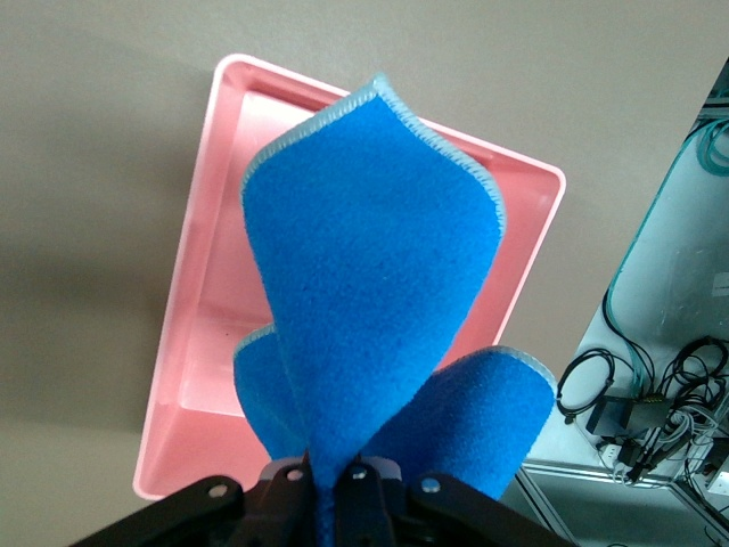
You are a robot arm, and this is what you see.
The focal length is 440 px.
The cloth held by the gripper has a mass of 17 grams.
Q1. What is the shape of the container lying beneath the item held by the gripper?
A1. The container is rectangular with rounded corners.

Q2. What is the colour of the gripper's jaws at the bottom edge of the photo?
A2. The gripper's jaws are black.

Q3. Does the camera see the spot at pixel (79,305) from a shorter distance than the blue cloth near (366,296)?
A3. no

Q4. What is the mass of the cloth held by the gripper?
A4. The cloth has a mass of 17 grams.

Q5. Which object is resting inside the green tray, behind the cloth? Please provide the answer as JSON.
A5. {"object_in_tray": null, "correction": "The tray is pink rather than green, and no object is visible resting inside it."}

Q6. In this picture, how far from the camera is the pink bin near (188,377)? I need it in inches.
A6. 16.2

